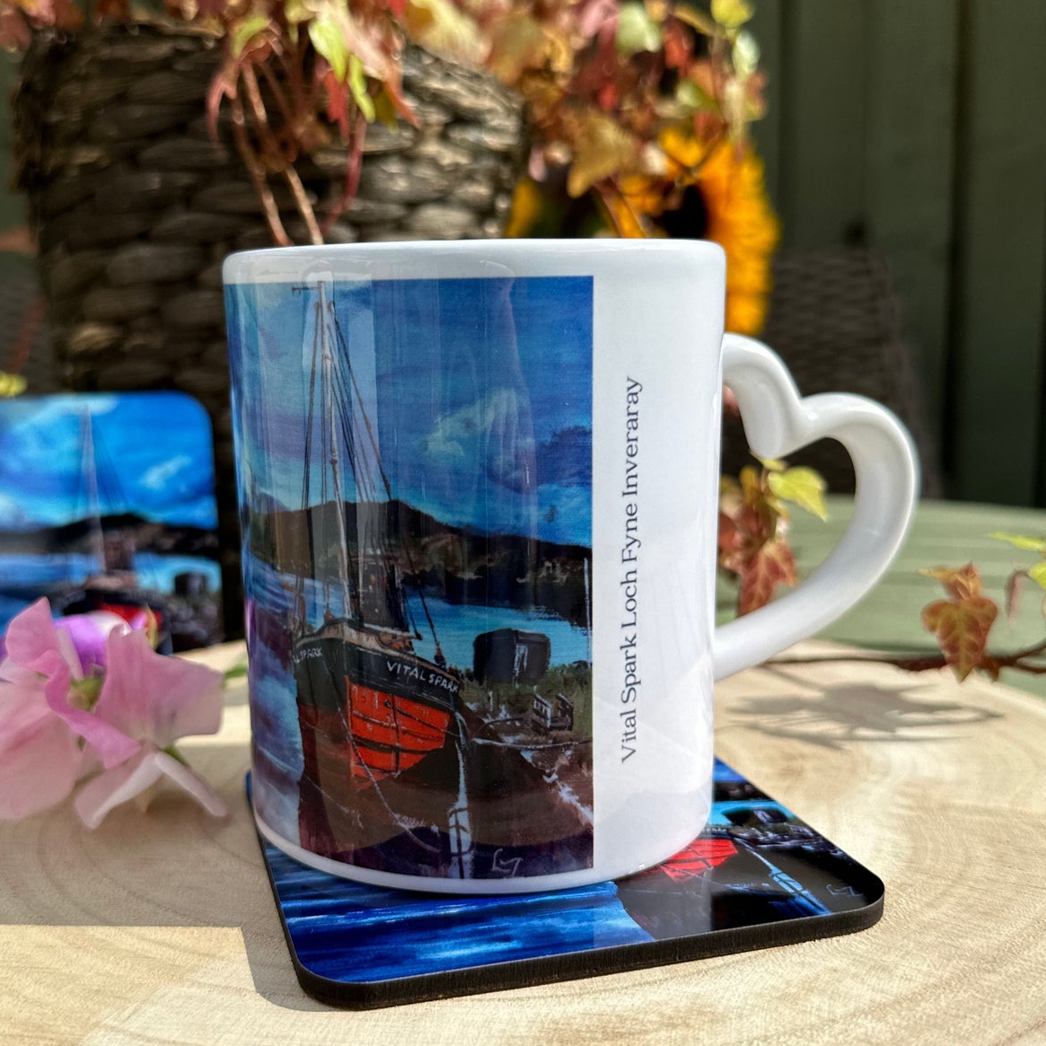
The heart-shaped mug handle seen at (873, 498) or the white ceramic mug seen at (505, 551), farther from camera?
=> the heart-shaped mug handle
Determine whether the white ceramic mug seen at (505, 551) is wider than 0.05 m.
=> yes
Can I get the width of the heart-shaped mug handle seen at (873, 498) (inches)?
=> 1.2 in
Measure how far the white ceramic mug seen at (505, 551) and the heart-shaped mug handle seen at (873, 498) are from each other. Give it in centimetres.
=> 8.8 cm
